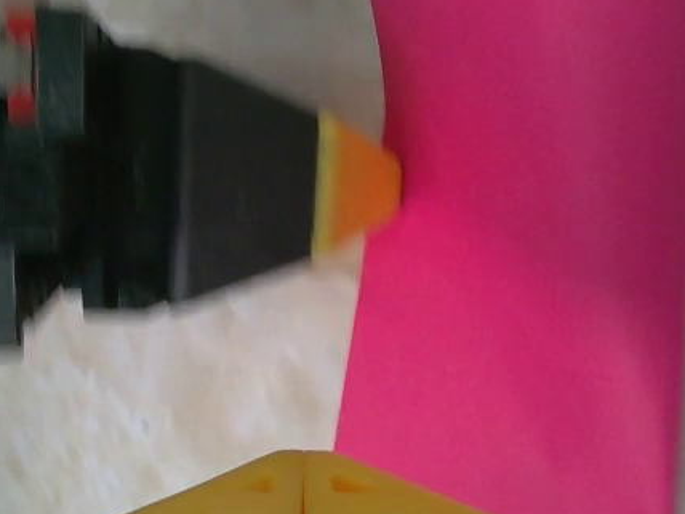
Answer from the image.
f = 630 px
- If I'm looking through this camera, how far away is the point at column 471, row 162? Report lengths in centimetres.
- ~16.5 centimetres
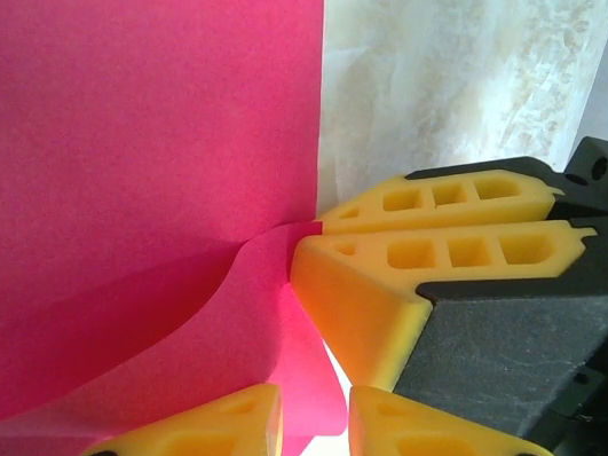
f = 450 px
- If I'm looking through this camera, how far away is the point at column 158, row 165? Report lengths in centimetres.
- ~7.8 centimetres
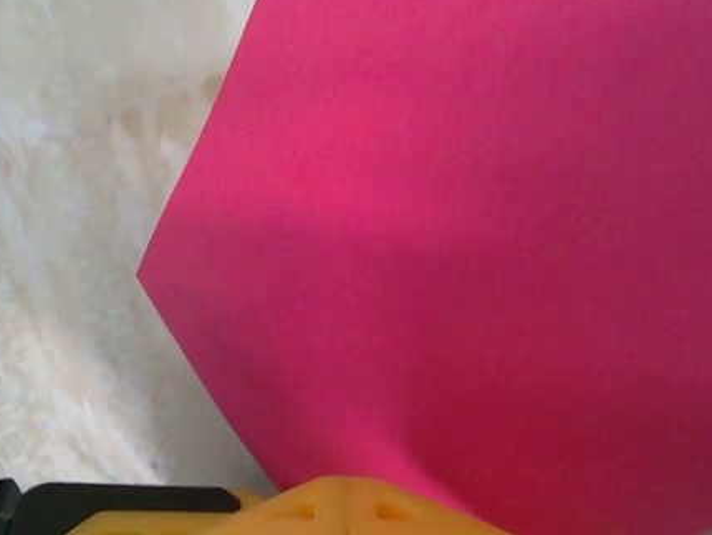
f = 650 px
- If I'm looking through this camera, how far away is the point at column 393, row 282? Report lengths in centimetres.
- ~9.6 centimetres
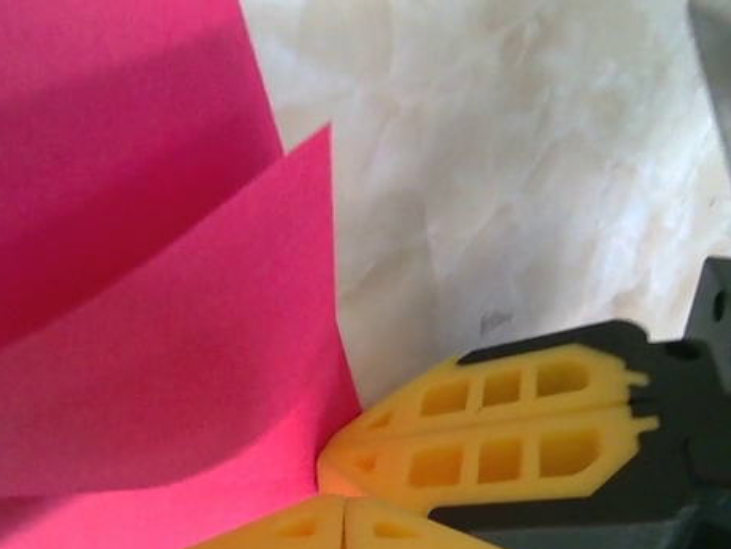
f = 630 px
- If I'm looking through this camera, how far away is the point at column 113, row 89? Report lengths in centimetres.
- ~8.4 centimetres
